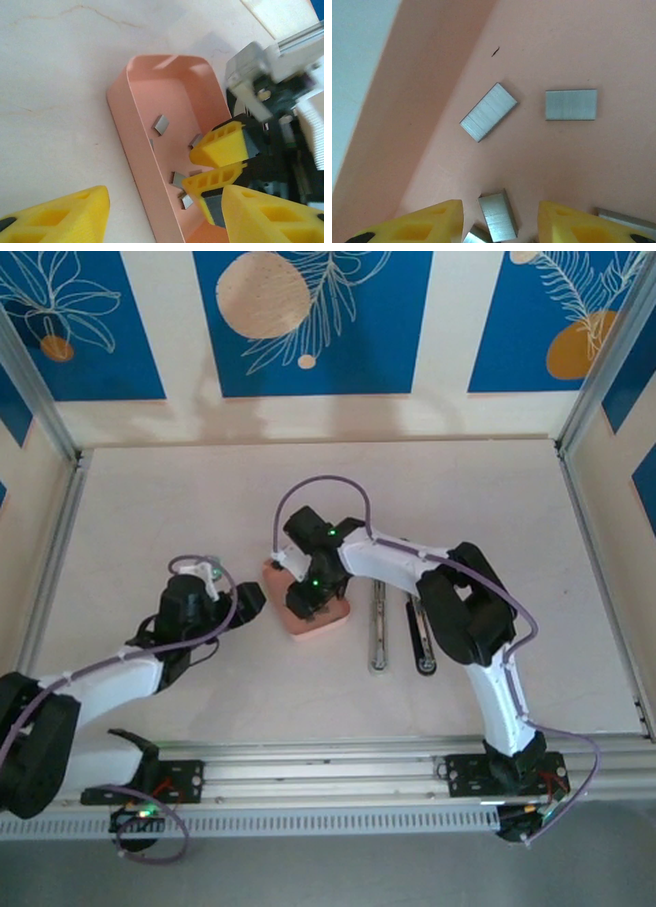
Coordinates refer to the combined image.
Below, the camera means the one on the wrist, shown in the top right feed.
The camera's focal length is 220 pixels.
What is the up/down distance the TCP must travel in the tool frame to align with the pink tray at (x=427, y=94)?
4.8 cm up
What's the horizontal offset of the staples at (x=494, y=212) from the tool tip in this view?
0.3 cm left
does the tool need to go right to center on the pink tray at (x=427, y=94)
nope
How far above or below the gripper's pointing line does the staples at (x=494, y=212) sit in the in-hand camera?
0.8 cm down
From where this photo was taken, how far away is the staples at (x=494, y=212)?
roughly 10.3 cm
